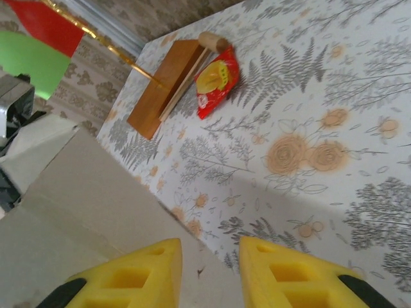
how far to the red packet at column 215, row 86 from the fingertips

Distance from the fingertips to the red packet at column 215, row 86: 31 cm.

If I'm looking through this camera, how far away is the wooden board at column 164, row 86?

The depth of the wooden board at column 164, row 86 is 49 cm.

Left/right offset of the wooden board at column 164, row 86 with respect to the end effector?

Laterally, the wooden board at column 164, row 86 lies away from the gripper tips by 8 cm left.

